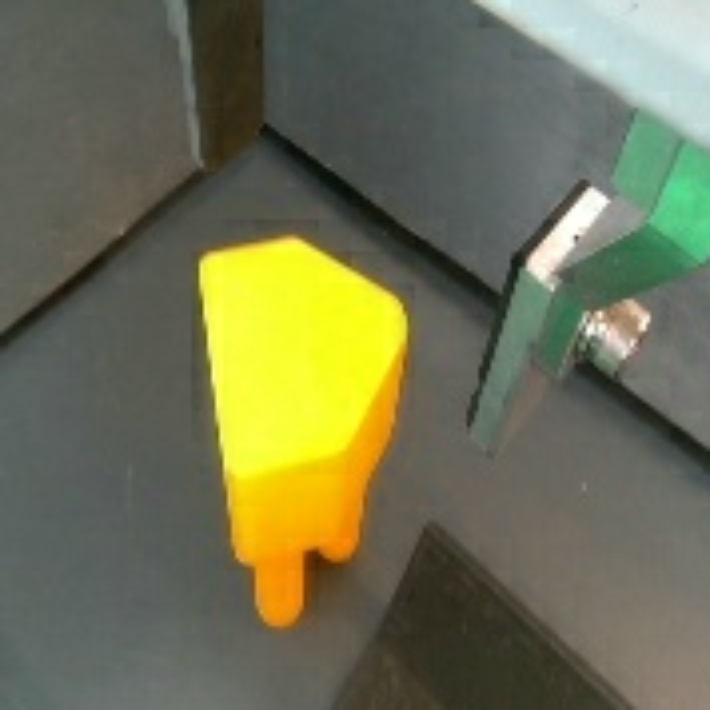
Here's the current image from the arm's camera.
The surface at column 456, row 396 further away than the surface at column 353, row 85? Answer yes or no.
No.
Find the distance between the surface at column 452, row 436 and the surface at column 81, row 113. No need to be exact.
0.22 meters.
Along the viewing direction, how far away is the surface at column 81, row 113? No need to be exact.
0.32 meters.
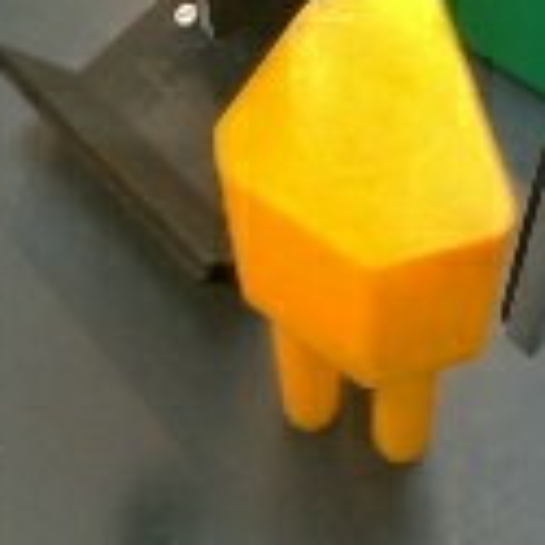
The surface at column 137, row 137 further away than the surface at column 342, row 320? Answer yes or no.
Yes.
Find the distance between the surface at column 329, row 19 and the surface at column 137, row 137. No need to be exact.
0.13 meters.
Along the viewing direction, how far away is the surface at column 473, row 255? No need to be exact.
0.14 meters.
